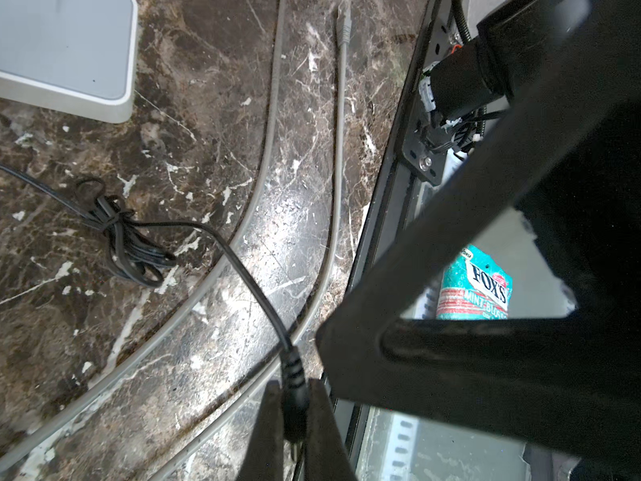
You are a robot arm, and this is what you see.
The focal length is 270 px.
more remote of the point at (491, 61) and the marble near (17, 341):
The point at (491, 61).
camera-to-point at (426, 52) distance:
0.330 m.
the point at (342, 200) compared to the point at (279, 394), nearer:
The point at (279, 394).
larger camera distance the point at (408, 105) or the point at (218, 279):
The point at (408, 105).
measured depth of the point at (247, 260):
0.197 m.
